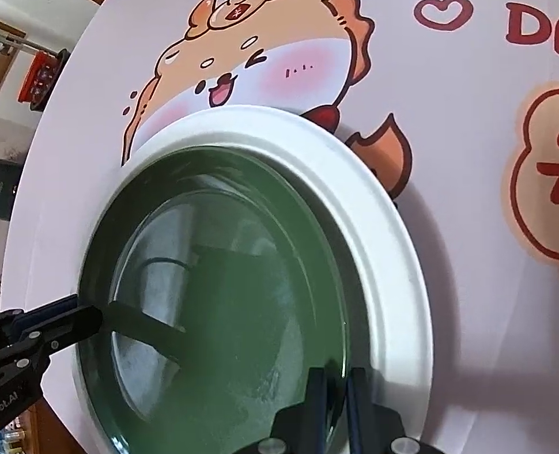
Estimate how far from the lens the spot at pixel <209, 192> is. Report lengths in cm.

approximately 17.2 centimeters

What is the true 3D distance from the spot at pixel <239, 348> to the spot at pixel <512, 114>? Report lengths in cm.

approximately 15.5 centimeters

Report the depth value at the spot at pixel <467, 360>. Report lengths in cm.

approximately 10.7 centimeters

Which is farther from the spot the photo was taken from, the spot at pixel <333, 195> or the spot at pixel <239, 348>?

the spot at pixel <239, 348>

